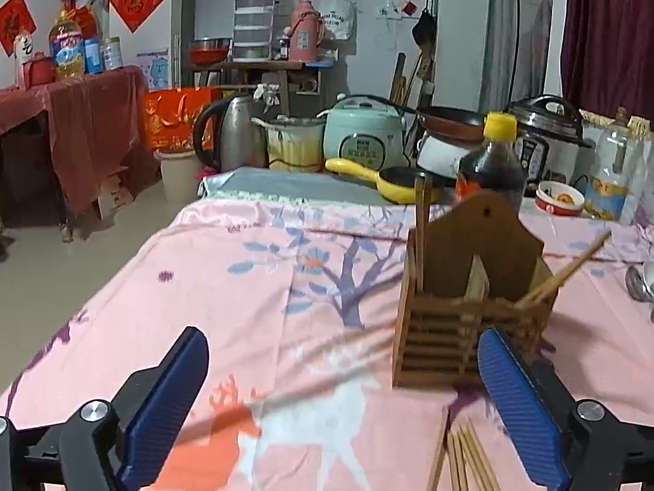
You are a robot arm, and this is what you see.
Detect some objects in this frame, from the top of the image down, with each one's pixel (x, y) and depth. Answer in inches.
light green rice cooker: [364, 130]; 37.9 in
stainless steel electric kettle: [238, 143]; 40.5 in
dark sauce bottle: [495, 165]; 14.3 in
yellow handled frying pan: [397, 184]; 32.4 in
clear glass bottle: [606, 194]; 30.0 in
red and white bowl: [552, 198]; 30.3 in
wooden chopstick: [423, 199]; 11.1 in
wooden chopstick: [549, 287]; 12.7 in
wooden utensil holder: [438, 330]; 13.8 in

